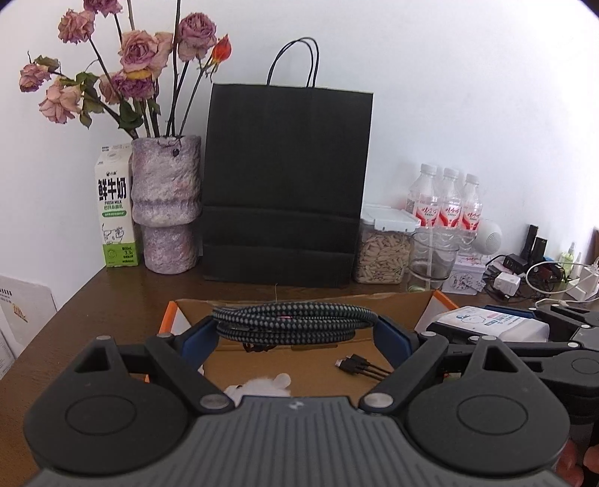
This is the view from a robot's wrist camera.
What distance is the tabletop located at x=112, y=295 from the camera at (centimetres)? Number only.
38.0

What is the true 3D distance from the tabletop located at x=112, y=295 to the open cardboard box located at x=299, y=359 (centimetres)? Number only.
31.7

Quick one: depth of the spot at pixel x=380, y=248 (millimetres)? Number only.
469

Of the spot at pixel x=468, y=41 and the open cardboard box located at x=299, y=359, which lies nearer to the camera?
open cardboard box located at x=299, y=359

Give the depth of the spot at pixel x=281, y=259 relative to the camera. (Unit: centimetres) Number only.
46.1

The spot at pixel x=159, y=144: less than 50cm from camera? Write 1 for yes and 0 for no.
1

